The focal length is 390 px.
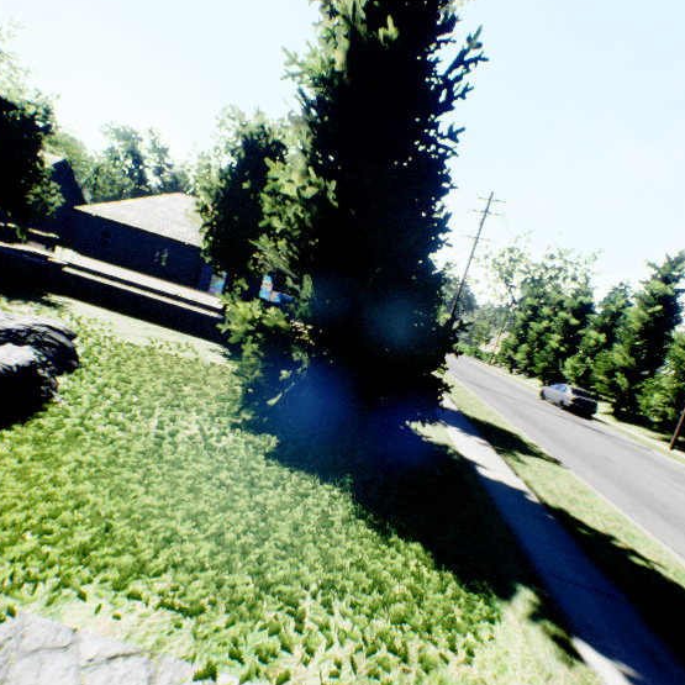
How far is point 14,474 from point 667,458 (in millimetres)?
22712

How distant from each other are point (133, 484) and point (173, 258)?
33232 mm

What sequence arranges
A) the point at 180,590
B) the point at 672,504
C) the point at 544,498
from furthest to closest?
1. the point at 672,504
2. the point at 544,498
3. the point at 180,590

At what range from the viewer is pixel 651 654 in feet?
11.6

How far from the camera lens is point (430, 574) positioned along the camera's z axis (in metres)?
3.90

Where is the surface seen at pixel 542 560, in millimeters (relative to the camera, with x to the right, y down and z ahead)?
(2493, 2725, 4722)

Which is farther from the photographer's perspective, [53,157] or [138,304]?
[53,157]

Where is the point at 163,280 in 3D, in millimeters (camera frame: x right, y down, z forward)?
(-14156, -4831, 32179)

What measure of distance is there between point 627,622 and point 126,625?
187 inches

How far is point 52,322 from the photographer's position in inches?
272

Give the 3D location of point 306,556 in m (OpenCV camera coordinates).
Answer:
(-0.34, 2.03, 3.69)

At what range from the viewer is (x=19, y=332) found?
6.33 metres

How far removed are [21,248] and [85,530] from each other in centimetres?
2691

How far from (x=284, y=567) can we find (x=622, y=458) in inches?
603

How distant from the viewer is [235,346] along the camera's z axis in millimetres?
13426

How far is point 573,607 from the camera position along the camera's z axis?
393 centimetres

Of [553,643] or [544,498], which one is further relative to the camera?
[544,498]

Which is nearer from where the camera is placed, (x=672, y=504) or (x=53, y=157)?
(x=672, y=504)

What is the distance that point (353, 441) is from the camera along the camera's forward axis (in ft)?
24.4

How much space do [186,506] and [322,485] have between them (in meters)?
1.80

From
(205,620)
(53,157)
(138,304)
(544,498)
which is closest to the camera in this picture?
(205,620)

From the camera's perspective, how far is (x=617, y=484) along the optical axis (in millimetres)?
10039

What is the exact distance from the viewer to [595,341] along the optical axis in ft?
108
